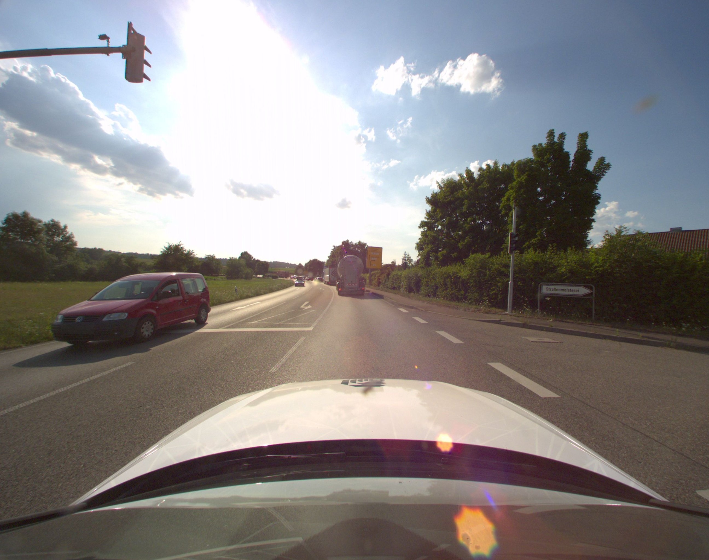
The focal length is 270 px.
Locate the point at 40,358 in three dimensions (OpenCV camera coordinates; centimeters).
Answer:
(-669, 166, 556)

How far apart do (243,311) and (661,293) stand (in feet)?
53.6

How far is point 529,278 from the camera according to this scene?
11.3m

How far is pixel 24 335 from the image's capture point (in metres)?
7.25

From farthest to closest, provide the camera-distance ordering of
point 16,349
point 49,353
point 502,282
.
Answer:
point 502,282, point 16,349, point 49,353

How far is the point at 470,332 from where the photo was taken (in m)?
7.67

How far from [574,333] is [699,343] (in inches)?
98.8

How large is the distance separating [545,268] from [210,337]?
12850 millimetres

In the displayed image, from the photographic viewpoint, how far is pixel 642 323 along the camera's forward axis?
9.05m

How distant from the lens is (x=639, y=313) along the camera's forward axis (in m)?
9.10

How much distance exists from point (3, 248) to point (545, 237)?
185ft

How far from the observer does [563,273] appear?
10405 mm

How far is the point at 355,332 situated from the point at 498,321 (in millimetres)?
5333

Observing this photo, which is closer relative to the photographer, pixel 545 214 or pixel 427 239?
pixel 545 214

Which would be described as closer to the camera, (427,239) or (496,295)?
(496,295)

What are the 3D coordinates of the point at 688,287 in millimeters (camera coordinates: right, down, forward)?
(10443, 283, 8430)

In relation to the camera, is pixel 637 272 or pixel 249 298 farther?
pixel 249 298

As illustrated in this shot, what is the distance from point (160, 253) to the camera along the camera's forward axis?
205 feet

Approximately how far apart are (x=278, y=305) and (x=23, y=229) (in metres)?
46.6

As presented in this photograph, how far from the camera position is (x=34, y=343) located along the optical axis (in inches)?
276

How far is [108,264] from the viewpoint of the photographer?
1870 inches

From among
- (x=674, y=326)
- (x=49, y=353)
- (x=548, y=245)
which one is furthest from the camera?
(x=548, y=245)

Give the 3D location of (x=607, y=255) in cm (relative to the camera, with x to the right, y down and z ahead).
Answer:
(899, -83, 964)
